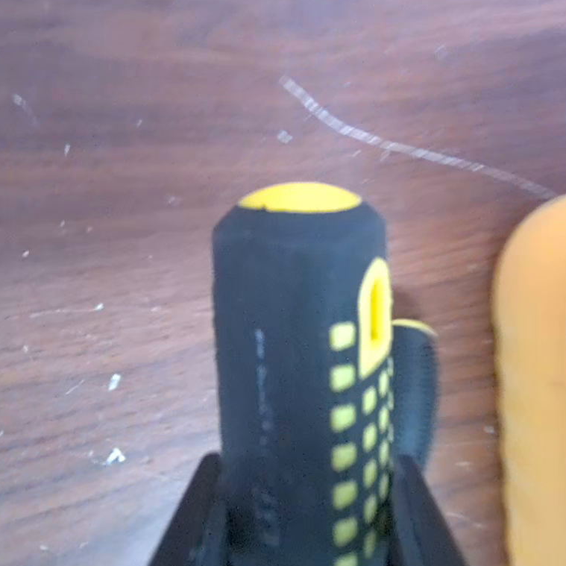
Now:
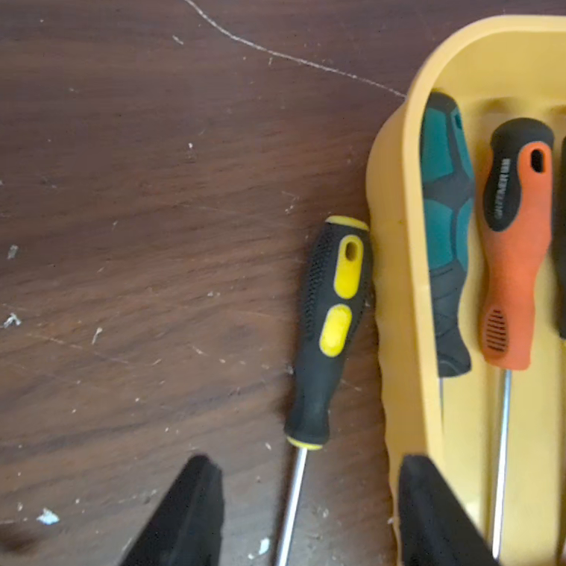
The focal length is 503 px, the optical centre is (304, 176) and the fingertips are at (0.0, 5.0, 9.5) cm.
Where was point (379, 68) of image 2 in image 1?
[508, 155]
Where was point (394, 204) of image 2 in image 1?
[548, 358]
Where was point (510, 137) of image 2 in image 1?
out of view
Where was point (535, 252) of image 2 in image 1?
out of view
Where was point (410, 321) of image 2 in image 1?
out of view
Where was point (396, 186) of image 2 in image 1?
[553, 340]
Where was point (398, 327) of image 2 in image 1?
[548, 491]
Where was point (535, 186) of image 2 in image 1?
out of view
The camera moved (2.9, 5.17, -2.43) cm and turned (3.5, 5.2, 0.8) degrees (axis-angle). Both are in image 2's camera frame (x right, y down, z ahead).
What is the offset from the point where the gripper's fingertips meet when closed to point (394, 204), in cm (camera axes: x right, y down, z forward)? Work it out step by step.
In image 1: (548, 358)
Lens distortion: small
Without the rotation = (548, 358) rotated by (-3.5, -5.2, -0.8) degrees = (501, 383)
Parallax in y = 383 - 204 = 179 px
Pixels from centre = 383 - 176 = 207 px
Depth = (focal length * move down - pixels from centre * move ahead) / parallax = (503 * 5.17 - 207 * (-2.43)) / 179 = (2600.51 - (-503.01)) / 179 = 3103.52 / 179 = 17.3 cm
Right of the camera = (x - centre x) * depth / focal length = (394 - 304) * 17.3 / 503 = 3.1 cm
Down from the camera = (y - centre y) * depth / focal length = (204 - 176) * 17.3 / 503 = 1.0 cm
Offset = (right, down, depth) - fingertips = (3.1, 1.0, 17.3) - (0.0, 5.0, 9.5) = (3.1, -4.0, 7.8) cm
Between the fingers? no
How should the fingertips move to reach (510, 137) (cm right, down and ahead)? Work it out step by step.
In image 1: out of view, so can't triangulate
Depth by eye: about 21.9 cm
Right of the camera = (x - centre x) * depth / focal length = (510 - 304) * 21.9 / 503 = 9.0 cm
Down from the camera = (y - centre y) * depth / focal length = (137 - 176) * 21.9 / 503 = -1.7 cm
Offset = (right, down, depth) - fingertips = (9.0, -1.7, 21.9) - (0.0, 5.0, 9.5) = (9.0, -6.7, 12.4) cm
Between the fingers? no
